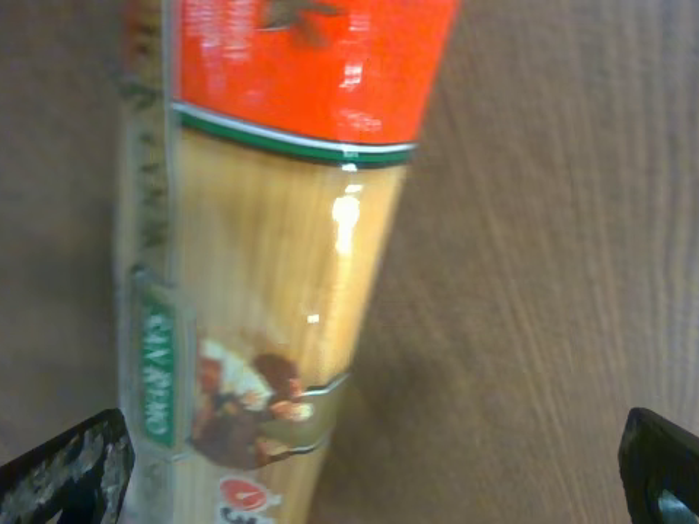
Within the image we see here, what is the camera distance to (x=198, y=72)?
104 millimetres

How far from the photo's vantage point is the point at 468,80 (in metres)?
0.13

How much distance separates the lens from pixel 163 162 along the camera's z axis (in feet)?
0.39

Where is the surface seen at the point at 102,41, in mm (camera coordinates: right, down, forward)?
(-72, -65, 142)

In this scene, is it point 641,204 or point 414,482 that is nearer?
point 641,204

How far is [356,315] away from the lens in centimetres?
14.5

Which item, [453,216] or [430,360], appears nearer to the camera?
[453,216]

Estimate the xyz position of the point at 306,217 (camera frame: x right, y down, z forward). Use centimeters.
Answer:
(-1.1, -1.1, 12.0)

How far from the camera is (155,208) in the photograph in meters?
0.13

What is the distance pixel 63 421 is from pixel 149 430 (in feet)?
0.29

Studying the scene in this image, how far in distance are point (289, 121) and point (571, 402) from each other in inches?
5.60

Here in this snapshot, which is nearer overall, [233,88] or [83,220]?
[233,88]

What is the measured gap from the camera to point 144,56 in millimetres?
111

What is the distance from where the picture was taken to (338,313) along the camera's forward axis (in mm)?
138

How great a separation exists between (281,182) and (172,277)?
1.80 inches

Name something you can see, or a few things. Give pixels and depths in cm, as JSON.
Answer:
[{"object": "spaghetti pack", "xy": [267, 262], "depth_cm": 12.7}]

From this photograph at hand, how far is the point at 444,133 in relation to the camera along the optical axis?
13.4 cm

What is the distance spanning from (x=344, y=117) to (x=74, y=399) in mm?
196
